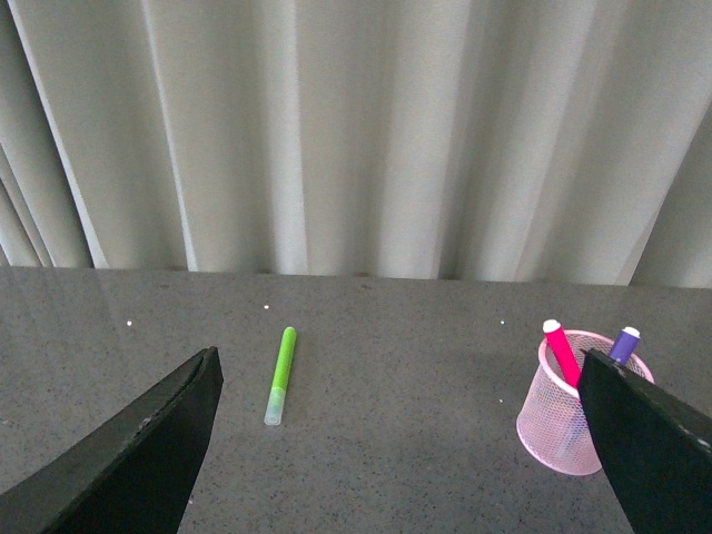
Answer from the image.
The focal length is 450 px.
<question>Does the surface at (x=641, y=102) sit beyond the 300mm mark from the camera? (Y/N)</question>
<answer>Y</answer>
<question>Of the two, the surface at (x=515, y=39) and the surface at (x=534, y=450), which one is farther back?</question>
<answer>The surface at (x=515, y=39)</answer>
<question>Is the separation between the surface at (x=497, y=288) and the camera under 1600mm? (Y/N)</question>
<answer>Y</answer>
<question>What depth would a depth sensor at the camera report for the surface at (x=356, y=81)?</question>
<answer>525mm</answer>
